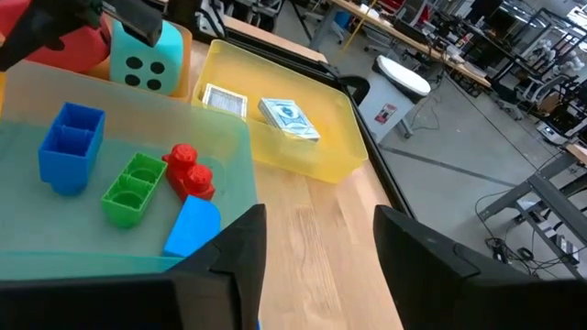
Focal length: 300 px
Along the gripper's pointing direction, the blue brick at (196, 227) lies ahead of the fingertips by thirteen centimetres.
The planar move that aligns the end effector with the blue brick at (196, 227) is ten centimetres to the left and nine centimetres down.
